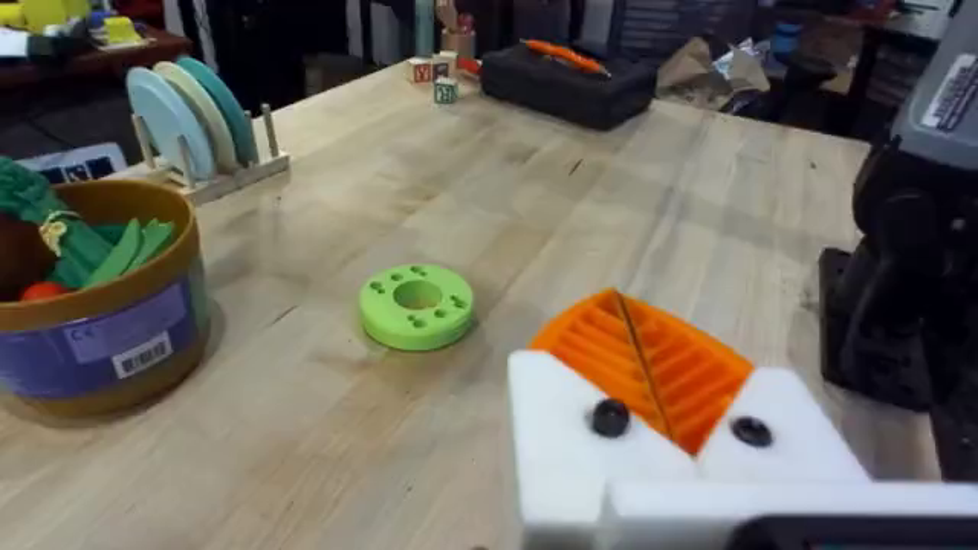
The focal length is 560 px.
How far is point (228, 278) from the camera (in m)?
0.461
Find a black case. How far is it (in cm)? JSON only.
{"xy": [527, 78], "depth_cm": 82.0}
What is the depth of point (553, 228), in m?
0.559
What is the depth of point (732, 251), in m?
0.544
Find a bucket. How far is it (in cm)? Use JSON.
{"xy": [103, 344], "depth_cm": 30.4}
